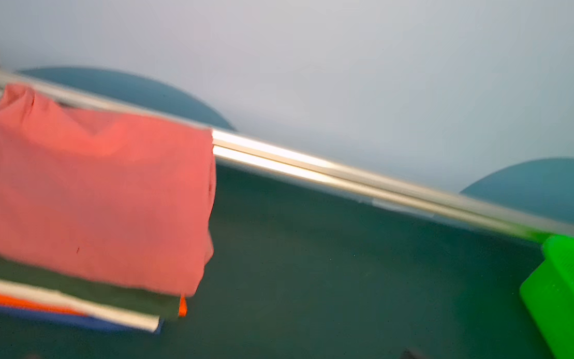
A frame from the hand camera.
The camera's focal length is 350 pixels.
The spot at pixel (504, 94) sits 53.4 cm from the camera.
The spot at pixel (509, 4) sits 43.2 cm from the camera.
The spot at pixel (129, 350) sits 35.1 cm from the camera.
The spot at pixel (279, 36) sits 43.0 cm from the camera.
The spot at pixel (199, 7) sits 38.6 cm from the camera.
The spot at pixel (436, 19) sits 43.5 cm from the camera.
